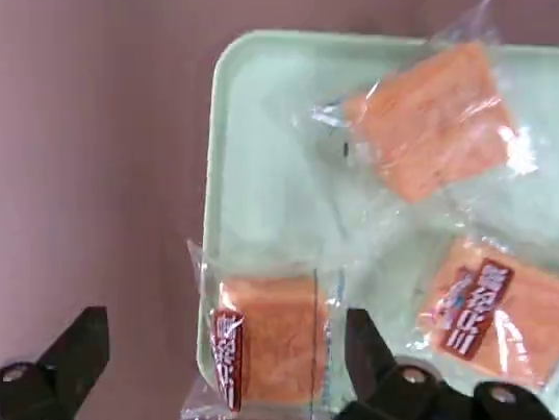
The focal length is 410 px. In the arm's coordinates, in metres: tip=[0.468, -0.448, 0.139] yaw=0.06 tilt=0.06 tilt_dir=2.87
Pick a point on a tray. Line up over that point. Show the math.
Tray: pixel (263, 195)
Spot straight below the gripper: (252, 232)
Gap right in the picture ≈ 0.009 m
Gap up in the picture ≈ 0.028 m
Picture right, in the arm's axes = (cos(yaw), sin(yaw)) = (cos(0.06), sin(0.06)) = (0.998, 0.060)
Picture up, in the arm's axes = (-sin(yaw), cos(yaw)) = (-0.060, 0.998)
Move = gap right × picture right + gap up × picture up = 0.009 × (0.998, 0.060) + 0.028 × (-0.060, 0.998) = (0.007, 0.028) m
Goal = tip + move = (0.468, -0.448) + (0.007, 0.028) = (0.475, -0.420) m
Length of the move = √(0.007² + 0.028²) = 0.029 m
Lined up before the move (within 0.02 m)? 0.029 ≥ 0.02, so no
